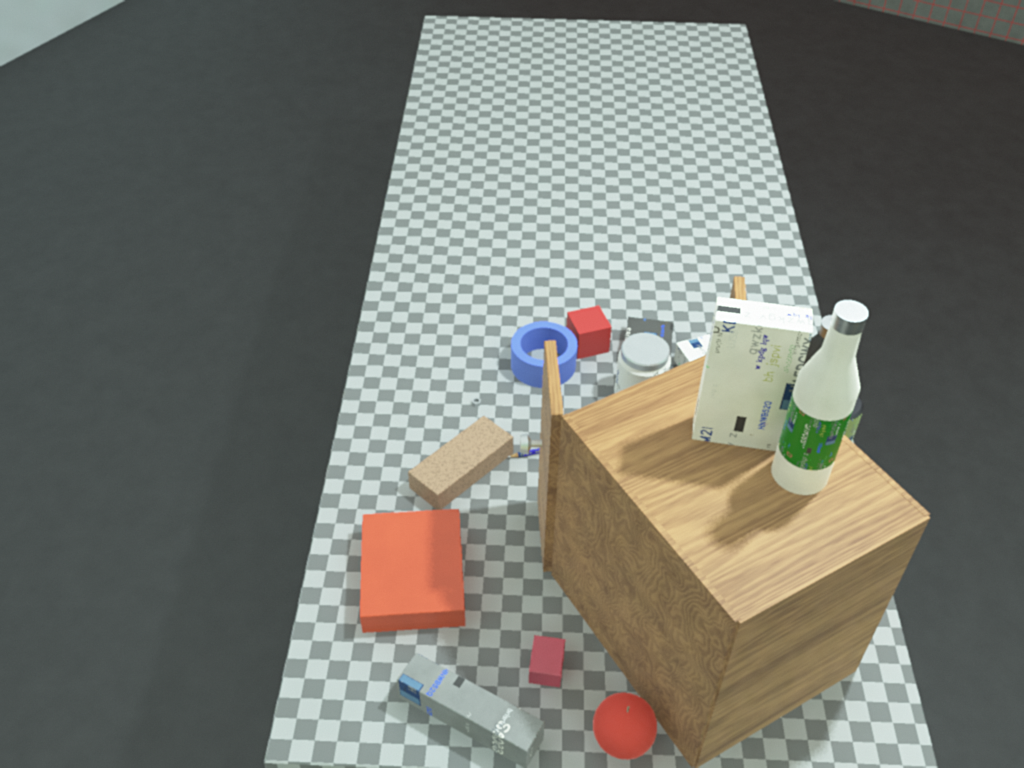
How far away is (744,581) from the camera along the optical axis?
1.017m

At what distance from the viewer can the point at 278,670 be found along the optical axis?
80.24 inches

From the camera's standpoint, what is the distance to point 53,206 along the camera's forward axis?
3.119 m

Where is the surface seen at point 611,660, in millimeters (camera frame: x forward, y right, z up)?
(1303, 125, -348)

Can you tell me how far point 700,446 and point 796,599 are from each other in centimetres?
20.1

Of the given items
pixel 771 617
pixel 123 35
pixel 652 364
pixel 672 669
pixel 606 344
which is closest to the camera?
pixel 771 617

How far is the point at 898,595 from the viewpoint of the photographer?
7.135 feet

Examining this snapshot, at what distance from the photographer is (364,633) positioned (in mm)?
1326

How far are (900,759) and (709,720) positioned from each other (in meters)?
0.269

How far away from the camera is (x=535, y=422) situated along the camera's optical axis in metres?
1.589

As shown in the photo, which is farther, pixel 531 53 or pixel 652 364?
pixel 531 53

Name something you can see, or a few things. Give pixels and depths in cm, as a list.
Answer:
- box (411,571): 134.7 cm

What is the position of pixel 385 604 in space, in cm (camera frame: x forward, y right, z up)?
(131.2, -16.0, -27.9)

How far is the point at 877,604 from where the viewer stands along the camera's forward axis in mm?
1168

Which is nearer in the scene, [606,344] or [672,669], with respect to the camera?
[672,669]

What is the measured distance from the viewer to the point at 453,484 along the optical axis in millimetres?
1457

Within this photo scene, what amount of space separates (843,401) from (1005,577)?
1.472 metres

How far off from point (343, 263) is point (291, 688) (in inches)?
71.94
